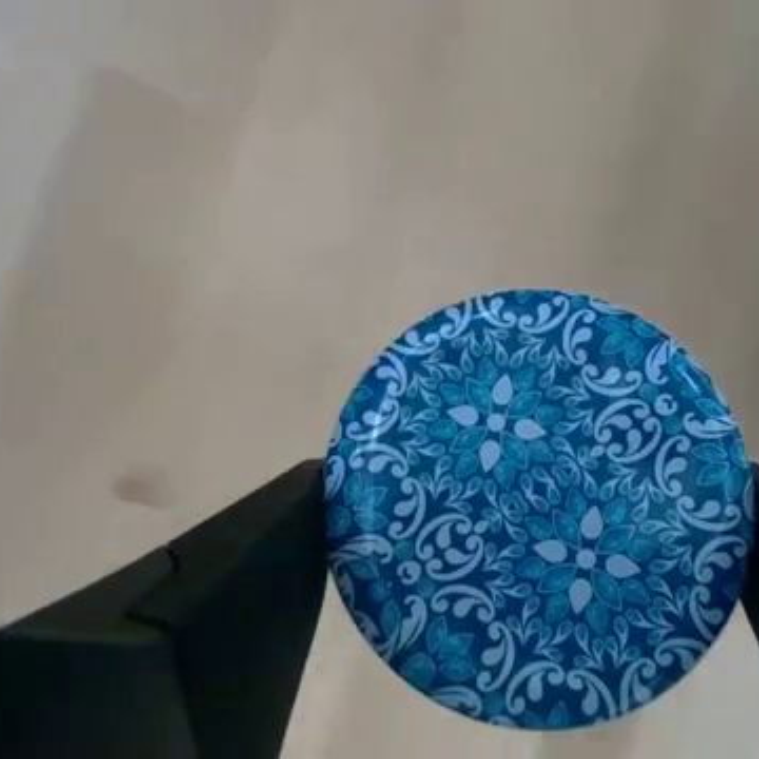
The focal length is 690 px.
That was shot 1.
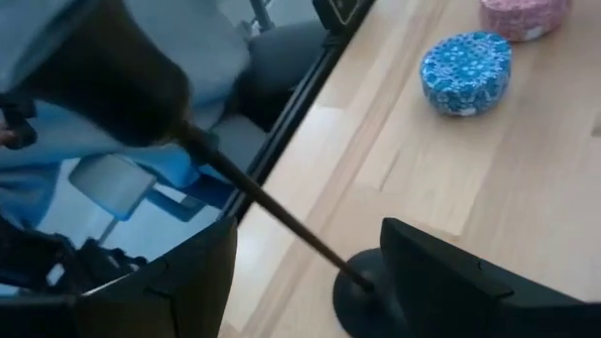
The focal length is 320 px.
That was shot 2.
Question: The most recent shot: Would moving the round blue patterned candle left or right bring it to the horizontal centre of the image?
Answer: Left.

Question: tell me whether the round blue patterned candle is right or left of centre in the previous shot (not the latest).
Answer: Right.

